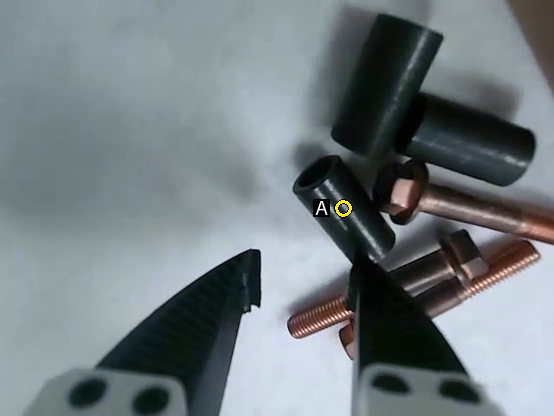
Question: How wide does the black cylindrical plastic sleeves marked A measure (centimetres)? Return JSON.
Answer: {"answer_cm": 1.8}

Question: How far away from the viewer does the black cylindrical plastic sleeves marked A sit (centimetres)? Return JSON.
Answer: {"answer_cm": 12.0}

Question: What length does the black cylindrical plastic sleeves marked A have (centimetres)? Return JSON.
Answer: {"answer_cm": 3.9}

